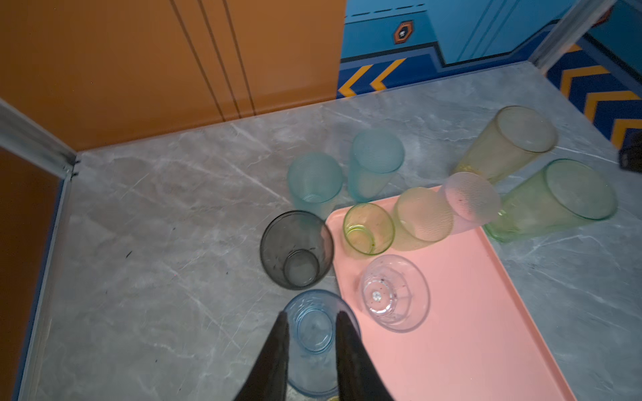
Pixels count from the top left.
quick check: the surface at column 503, row 193 or the surface at column 244, row 371 closer to cam? Answer in JSON. -> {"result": "surface at column 244, row 371"}
distance camera the surface at column 564, row 60
In cm, please. Answer in JSON. -> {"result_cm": 59.0}
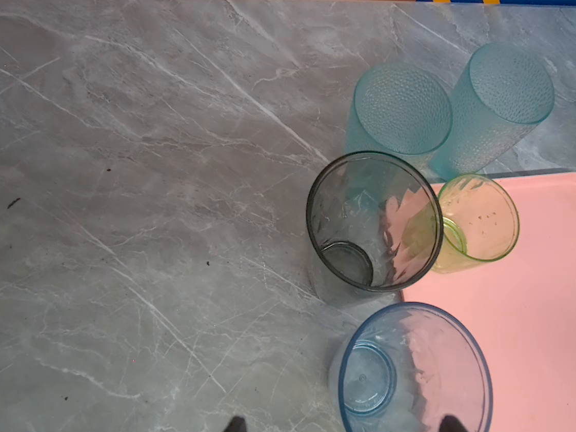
quick check: the surface at column 114, row 216 or the surface at column 324, row 174 closer to cam? Answer in JSON. -> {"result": "surface at column 324, row 174"}
distance camera the surface at column 262, row 187
In cm, please. Answer in JSON. -> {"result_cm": 35.7}
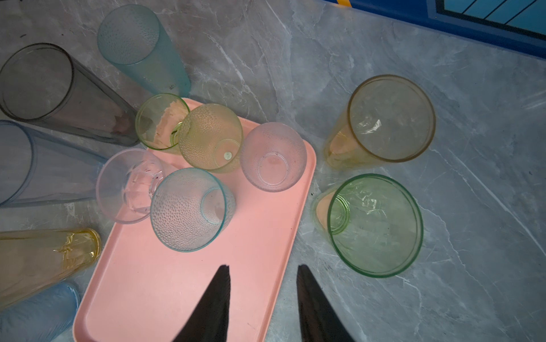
quick check: the surface at column 316, row 36 or the surface at column 440, row 287 closer to cam? Answer in JSON. -> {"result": "surface at column 440, row 287"}
distance camera the surface at column 112, row 277
In cm, please. Answer in JSON. -> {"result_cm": 29.7}
